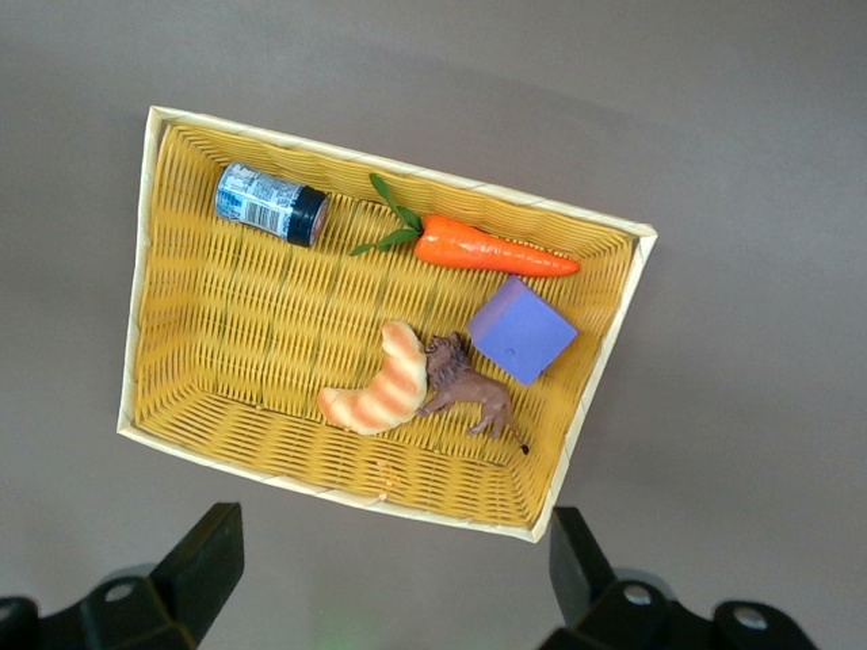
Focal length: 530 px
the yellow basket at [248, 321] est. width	15 in
